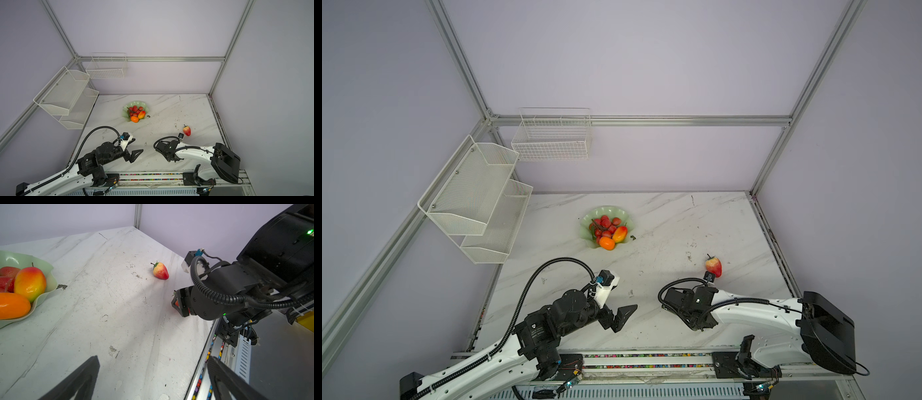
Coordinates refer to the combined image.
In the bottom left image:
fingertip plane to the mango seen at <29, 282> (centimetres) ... 17.0
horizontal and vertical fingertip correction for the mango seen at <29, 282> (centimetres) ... left: 26.5, then up: 1.4
